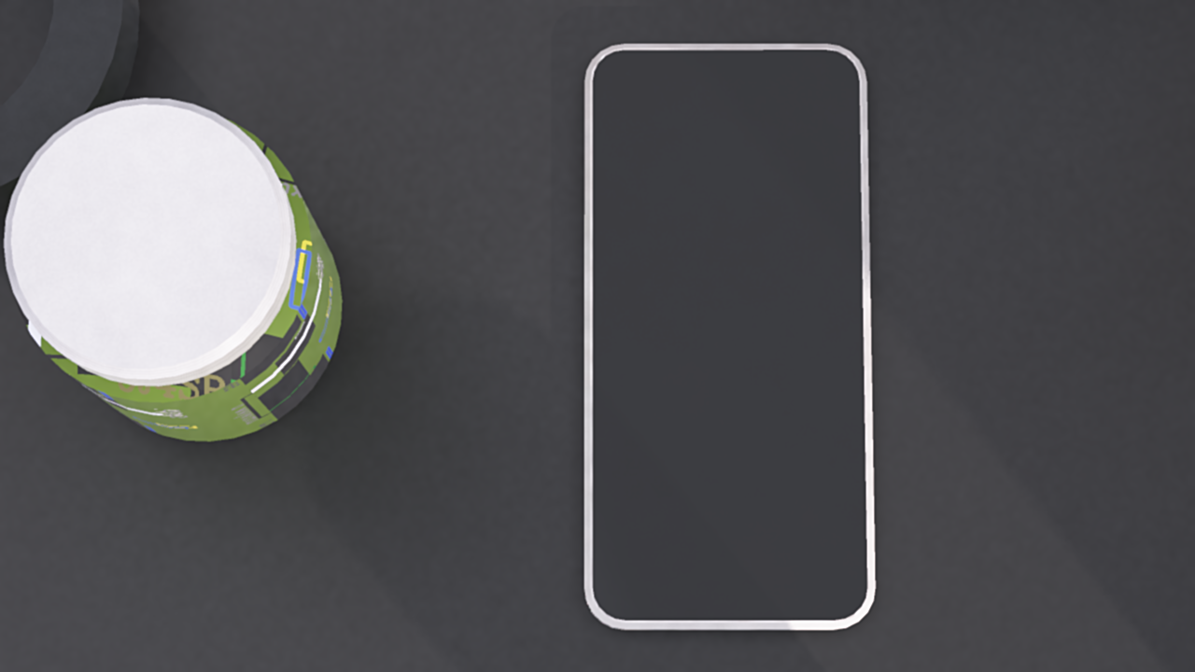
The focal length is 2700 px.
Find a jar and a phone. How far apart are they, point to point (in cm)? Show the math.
Jar: at (173, 269), depth ≈ 59.7 cm
Phone: at (727, 338), depth ≈ 68.7 cm
Difference in the image plane ≈ 12.8 cm
Depth difference = 68.7 − 59.7 = 9.0 cm
Total distance = √(difference in the image plane² + depth difference²) = √(12.8² + 9.0²) = 15.6 cm
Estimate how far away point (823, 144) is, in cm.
69.5
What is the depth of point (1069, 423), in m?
0.69
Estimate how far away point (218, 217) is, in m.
0.60
